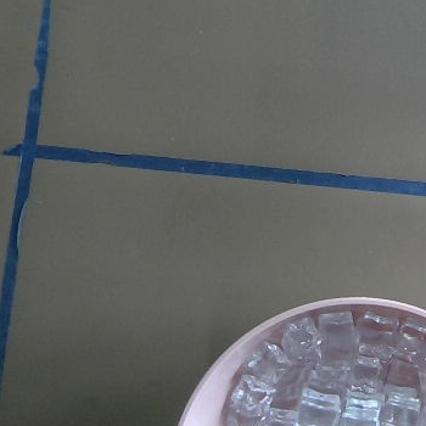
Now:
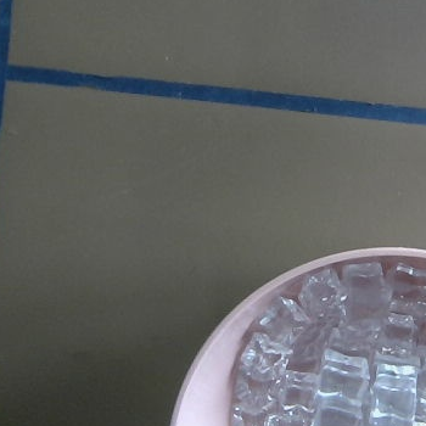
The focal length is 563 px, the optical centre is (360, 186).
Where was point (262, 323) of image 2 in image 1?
[250, 365]
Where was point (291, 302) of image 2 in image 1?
[275, 347]
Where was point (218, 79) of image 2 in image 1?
[215, 156]
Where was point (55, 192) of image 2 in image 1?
[72, 254]
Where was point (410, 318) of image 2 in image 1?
[377, 360]
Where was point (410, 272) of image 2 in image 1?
[377, 320]
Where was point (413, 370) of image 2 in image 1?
[377, 403]
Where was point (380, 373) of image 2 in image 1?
[349, 406]
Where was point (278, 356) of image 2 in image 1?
[263, 394]
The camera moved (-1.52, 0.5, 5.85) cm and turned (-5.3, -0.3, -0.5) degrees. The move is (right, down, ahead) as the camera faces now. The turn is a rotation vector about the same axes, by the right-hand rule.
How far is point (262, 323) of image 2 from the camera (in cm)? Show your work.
Same point in image 1: (250, 365)
Lens distortion: small
Without the rotation = (250, 365) rotated by (5.3, 0.3, 0.5) degrees = (254, 308)
Disparity in y = 308 - 323 = -15 px
Pixels from centre = 308 - 186 = 122 px
Depth = (focal length * move down - pixels from centre * move ahead) / disparity = (563 * 0.5 - 122 * 5.85) / (-15) = (281.5 - 713.7) / (-15) = -432.2 / (-15) = 28.8 cm
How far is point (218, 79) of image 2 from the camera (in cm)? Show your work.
Same point in image 1: (215, 156)
Lens distortion: small
Without the rotation = (215, 156) rotated by (5.3, 0.3, 0.5) degrees = (217, 102)
Disparity in y = 102 - 79 = 23 px
Pixels from centre = 102 - 186 = -84 px
Depth = (focal length * move down - pixels from centre * move ahead) / disparity = (563 * 0.5 - (-84) * 5.85) / 23 = (281.5 - (-491.4)) / 23 = 772.9 / 23 = 33.6 cm
